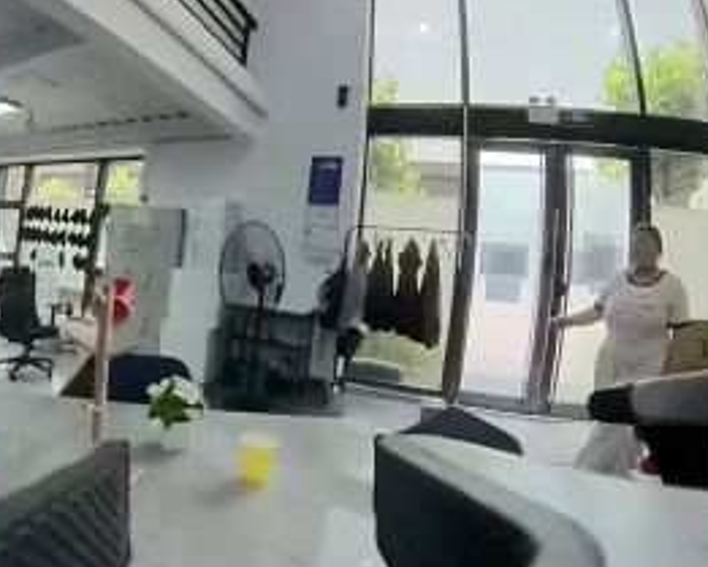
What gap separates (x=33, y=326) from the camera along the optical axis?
3.427 metres

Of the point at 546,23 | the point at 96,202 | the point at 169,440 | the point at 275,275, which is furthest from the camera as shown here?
the point at 96,202

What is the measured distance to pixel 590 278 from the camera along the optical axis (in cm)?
372.7

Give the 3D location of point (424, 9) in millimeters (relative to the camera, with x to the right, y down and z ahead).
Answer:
(872, -2872, 3871)

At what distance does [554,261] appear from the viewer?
376.1 cm

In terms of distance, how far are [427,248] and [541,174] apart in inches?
54.24

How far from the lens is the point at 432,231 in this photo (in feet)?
12.178

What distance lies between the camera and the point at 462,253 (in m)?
3.839

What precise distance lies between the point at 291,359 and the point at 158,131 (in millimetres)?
2883

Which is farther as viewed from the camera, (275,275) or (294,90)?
(294,90)

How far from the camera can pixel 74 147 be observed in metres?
4.206

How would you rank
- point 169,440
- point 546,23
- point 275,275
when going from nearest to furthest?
point 169,440, point 275,275, point 546,23

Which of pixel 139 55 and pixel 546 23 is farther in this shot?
pixel 546 23

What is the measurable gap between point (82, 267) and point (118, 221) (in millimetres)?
1526

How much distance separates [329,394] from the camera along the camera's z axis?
3811 mm

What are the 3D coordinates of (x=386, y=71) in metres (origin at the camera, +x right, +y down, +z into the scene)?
(0.402, -2.151, 3.920)

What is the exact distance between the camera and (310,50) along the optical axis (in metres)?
3.804

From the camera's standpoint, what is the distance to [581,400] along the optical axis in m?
3.744

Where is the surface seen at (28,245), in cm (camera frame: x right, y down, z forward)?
(-460.2, -47.0, 462.7)

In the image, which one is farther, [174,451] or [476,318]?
[476,318]

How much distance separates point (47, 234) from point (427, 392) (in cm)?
524.7

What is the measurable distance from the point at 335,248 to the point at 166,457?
10.218ft

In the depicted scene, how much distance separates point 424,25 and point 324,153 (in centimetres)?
179.7
